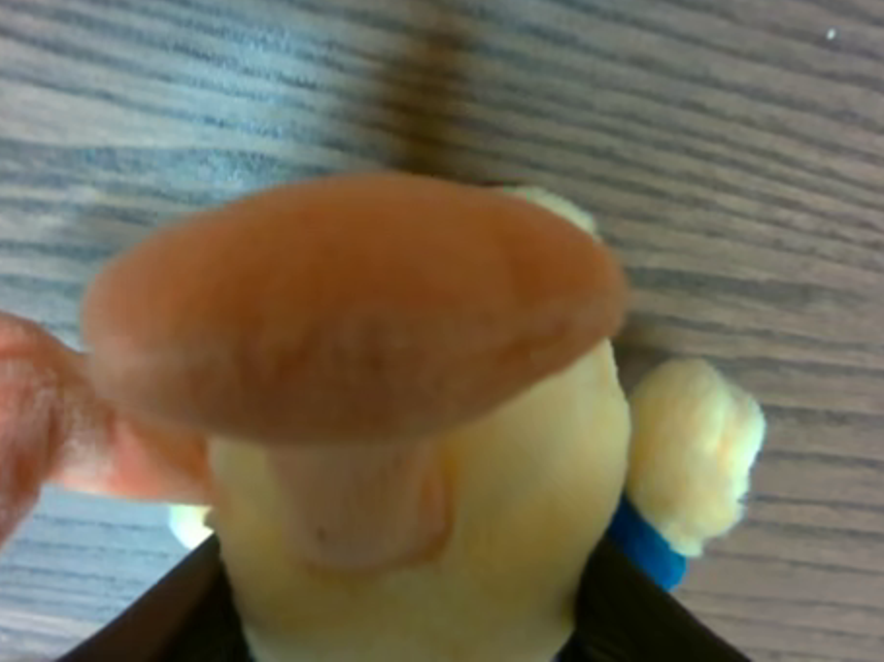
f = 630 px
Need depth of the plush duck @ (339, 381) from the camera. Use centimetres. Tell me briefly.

The depth of the plush duck @ (339, 381) is 6.4 centimetres.

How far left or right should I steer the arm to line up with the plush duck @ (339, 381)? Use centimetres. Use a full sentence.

Measured sideways from the fingers, the position of the plush duck @ (339, 381) is 0.6 centimetres to the left.

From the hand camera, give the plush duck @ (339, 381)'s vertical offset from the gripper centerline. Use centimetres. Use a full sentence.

In the end effector frame, the vertical misalignment between the approach axis and the plush duck @ (339, 381) is 3.8 centimetres up.

